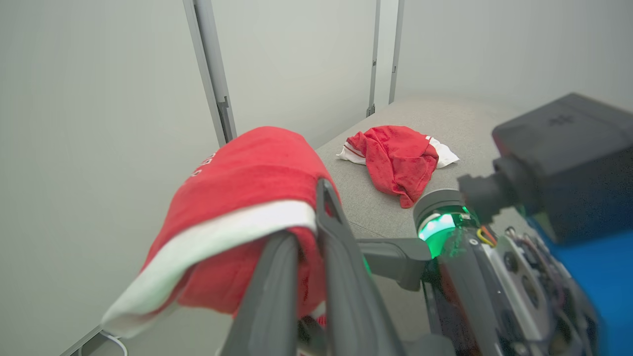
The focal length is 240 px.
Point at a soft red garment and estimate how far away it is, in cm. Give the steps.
Location: (396, 150)
Opposite edges: (371, 177), (429, 141)
Apparent span = √((429 - 371)² + (177 - 141)²) = 68 px
True span ≈ 13.4 cm
Depth = focal length · true span / apparent span = 240 · 13.4 / 68 = 47.3 cm
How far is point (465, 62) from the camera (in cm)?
120.1
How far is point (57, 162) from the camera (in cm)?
43.9
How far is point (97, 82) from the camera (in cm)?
46.1
